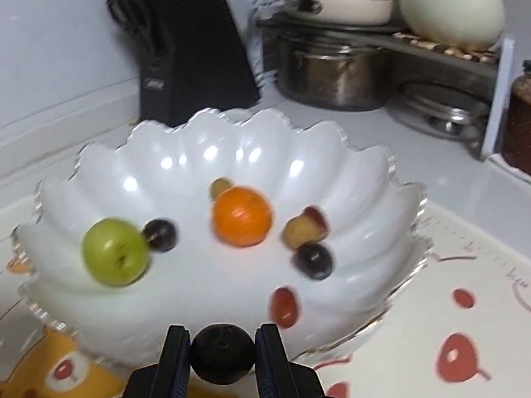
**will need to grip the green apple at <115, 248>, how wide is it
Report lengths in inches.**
Just about 1.8 inches.

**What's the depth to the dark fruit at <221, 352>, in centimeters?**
Estimated at 11.1 centimeters.

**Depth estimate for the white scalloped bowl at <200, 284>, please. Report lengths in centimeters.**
I'd say 27.3 centimeters.

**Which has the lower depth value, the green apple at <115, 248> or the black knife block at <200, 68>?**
The green apple, by the look of it.

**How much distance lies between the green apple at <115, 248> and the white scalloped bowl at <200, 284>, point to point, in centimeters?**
Looks like 6.7 centimeters.

